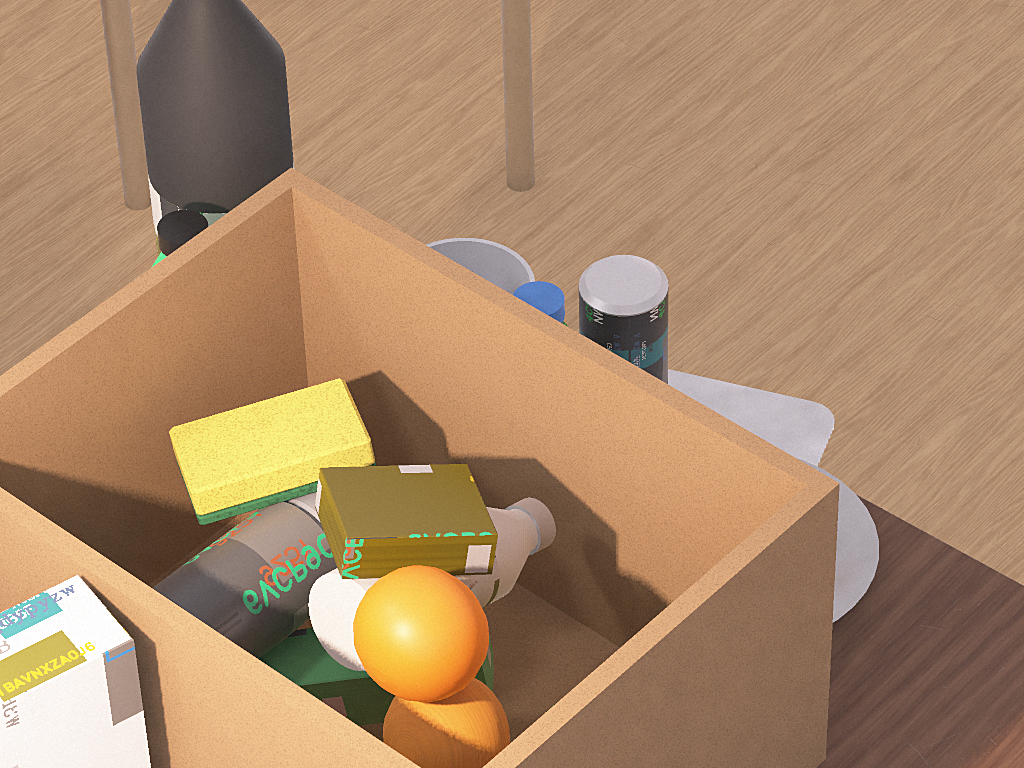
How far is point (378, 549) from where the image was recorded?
203.2 cm

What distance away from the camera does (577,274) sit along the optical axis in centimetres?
370.7

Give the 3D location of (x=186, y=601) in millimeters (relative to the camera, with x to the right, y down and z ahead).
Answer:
(-176, 118, 2074)

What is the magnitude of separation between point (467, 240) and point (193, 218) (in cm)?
17.8

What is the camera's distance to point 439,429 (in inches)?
87.78

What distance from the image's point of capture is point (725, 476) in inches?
81.01

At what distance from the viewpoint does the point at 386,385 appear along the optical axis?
7.359 feet

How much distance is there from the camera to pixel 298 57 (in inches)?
155.95

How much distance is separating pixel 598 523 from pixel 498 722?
0.617 feet

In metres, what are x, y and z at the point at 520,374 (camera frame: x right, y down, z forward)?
(0.005, -0.005, 2.140)

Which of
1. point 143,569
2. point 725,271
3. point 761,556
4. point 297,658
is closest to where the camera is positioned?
point 761,556

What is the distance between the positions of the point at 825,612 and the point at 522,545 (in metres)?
0.174

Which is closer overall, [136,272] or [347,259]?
[347,259]

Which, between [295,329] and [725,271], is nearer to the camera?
[295,329]

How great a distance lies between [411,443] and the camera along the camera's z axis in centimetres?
225.9

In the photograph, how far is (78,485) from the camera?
2168 millimetres

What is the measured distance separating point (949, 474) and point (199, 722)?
161.4 centimetres
